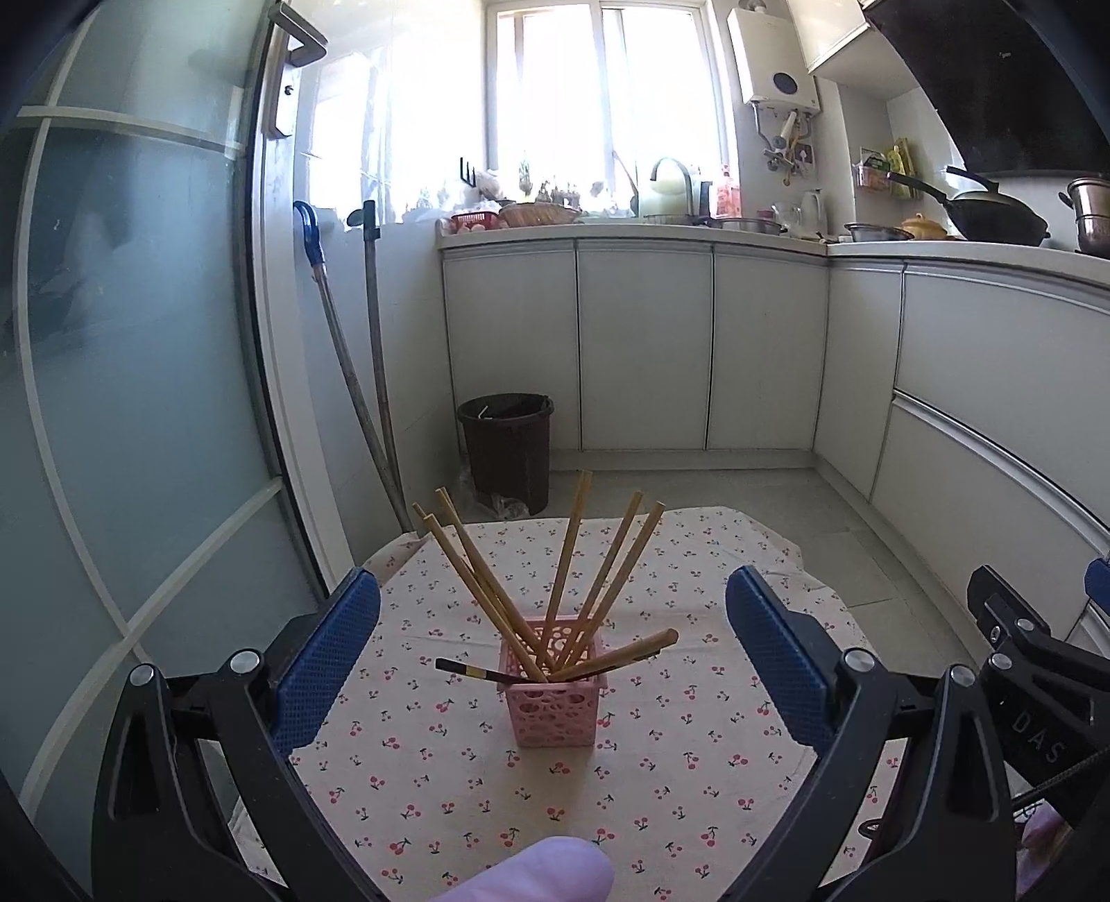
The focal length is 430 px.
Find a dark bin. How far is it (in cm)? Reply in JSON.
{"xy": [506, 430], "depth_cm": 103.8}
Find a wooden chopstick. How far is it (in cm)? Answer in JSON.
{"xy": [564, 653], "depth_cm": 30.5}
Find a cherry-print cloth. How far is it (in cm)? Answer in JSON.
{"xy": [414, 769], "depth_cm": 27.6}
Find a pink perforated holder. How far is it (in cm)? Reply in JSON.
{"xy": [553, 715], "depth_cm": 28.3}
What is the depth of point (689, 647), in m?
0.402
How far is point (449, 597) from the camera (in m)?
0.498
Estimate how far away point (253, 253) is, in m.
0.310
